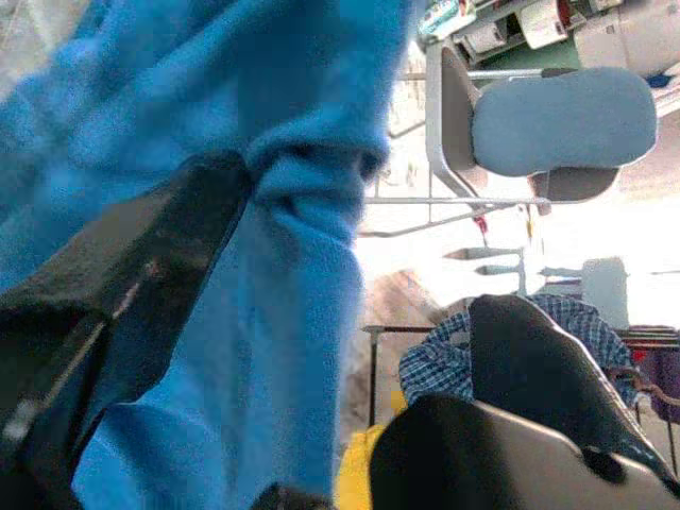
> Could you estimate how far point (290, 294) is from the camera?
I'd estimate 8.6 cm.
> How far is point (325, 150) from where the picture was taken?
It's roughly 8.1 cm from the lens.
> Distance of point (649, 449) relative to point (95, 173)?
Roughly 12.1 cm.
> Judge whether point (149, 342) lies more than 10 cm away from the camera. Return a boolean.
False
